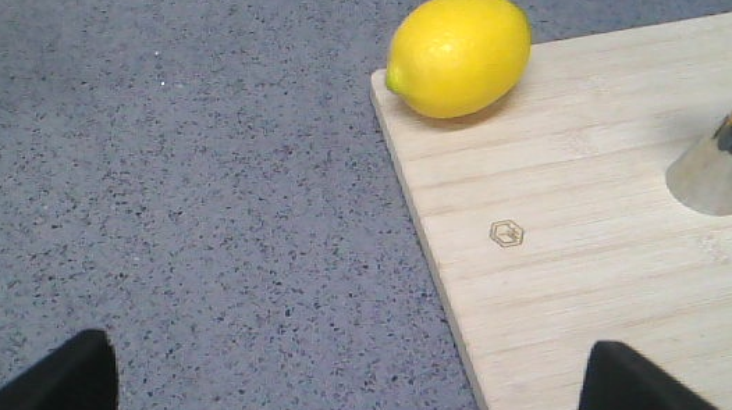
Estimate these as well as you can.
Input: How far does the camera sit from the steel jigger at (x=710, y=178)? A rough figure will do.
Output: 0.34 metres
